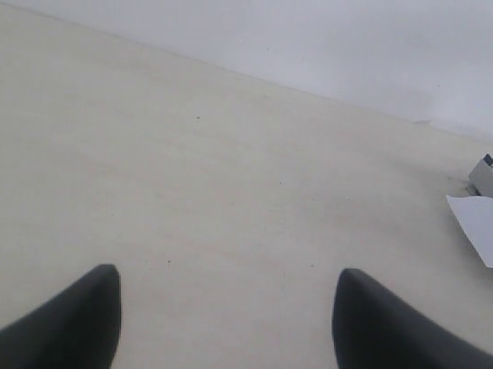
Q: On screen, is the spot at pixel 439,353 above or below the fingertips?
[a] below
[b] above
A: a
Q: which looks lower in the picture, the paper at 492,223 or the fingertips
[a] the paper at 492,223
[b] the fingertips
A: b
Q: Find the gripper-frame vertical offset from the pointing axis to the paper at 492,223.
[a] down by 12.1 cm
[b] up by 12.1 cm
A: a
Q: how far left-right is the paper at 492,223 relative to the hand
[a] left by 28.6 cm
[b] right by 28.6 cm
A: b
